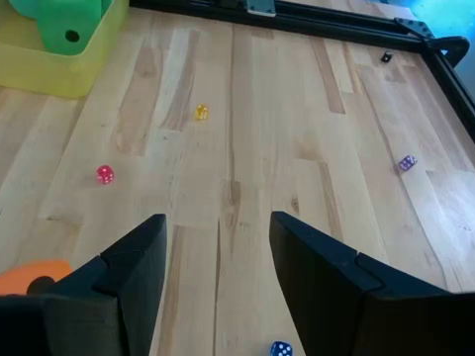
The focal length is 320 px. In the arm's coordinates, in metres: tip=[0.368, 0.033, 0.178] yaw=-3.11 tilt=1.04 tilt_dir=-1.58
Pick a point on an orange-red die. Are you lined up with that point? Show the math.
Orange-red die: at (105, 175)
Where the gripper would land, going straight down: (189, 347)
Gap right in the picture ~ -0.090 m
Gap up in the picture ~ 0.153 m
Picture right, in the arm's axes = (cos(yaw), sin(yaw)) = (cos(-3.11), sin(-3.11)) = (-1.000, -0.032)
Picture up, in the arm's axes = (-sin(yaw), cos(yaw)) = (0.032, -1.000)
Move = gap right * picture right + gap up * picture up = -0.090 * (-1.000, -0.032) + 0.153 * (0.032, -1.000) = (0.095, -0.150) m
Goal = tip + move = (0.368, 0.033) + (0.095, -0.150) = (0.463, -0.117) m
Length of the move = sqrt(0.095**2 + (-0.150)**2) = 0.178 m
Lined up (within 0.02 m)? 0.178 >= 0.02, so no
